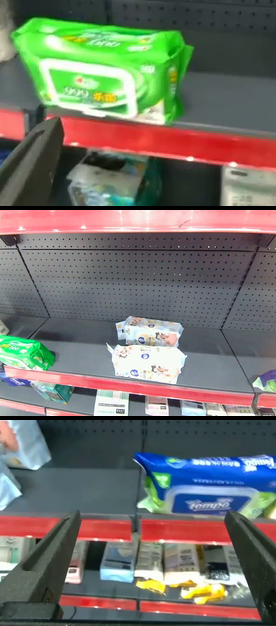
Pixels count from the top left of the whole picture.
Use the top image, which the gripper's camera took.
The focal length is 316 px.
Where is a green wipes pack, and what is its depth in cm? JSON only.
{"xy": [103, 68], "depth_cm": 37.0}
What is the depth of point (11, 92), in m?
0.50
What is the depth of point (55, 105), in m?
0.46
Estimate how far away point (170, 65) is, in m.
0.35
